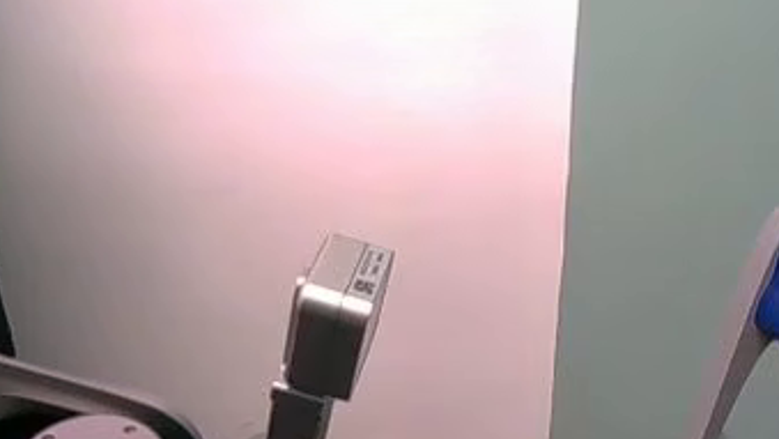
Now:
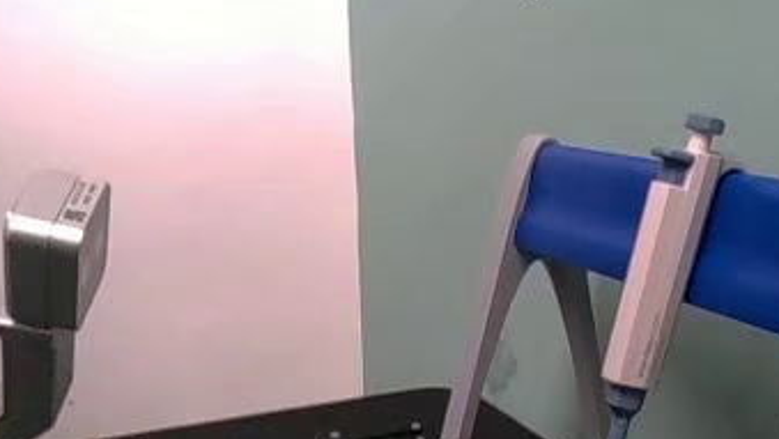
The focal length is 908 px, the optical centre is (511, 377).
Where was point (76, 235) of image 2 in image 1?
[366, 308]
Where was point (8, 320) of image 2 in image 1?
[283, 385]
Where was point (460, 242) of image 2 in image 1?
[673, 305]
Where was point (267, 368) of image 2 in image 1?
[458, 412]
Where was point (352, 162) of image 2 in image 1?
[563, 213]
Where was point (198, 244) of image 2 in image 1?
[406, 285]
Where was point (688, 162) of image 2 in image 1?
out of view
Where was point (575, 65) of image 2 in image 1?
out of view
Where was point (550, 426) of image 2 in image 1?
out of view
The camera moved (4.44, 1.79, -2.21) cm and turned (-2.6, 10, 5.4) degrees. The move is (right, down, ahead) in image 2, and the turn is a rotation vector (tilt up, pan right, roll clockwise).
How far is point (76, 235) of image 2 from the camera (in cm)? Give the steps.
Same point in image 1: (366, 308)
Lens distortion: small
With the camera's turn undone = (366, 308) rotated by (2.6, -10, -5.4) degrees = (188, 285)
Parallax in x = 188 − 76 = 112 px
Pixels from centre = 188 − 511 = -323 px
Depth = (focal length × move right − pixels from centre × move ahead) / parallax = (908 × 4.44 − (-323) × (-2.21)) / 112 = (4031.52 − 713.83) / 112 = 3317.69 / 112 = 29.6 cm
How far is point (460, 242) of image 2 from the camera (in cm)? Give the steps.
Same point in image 1: (673, 305)
Lens distortion: small
With the camera's turn undone = (673, 305) rotated by (2.6, -10, -5.4) degrees = (504, 257)
Parallax in x = 504 − 460 = 44 px
Pixels from centre = 504 − 511 = -7 px
Depth = (focal length × move right − pixels from centre × move ahead) / parallax = (908 × 4.44 − (-7) × (-2.21)) / 44 = (4031.52 − 15.47) / 44 = 4016.05 / 44 = 91.3 cm
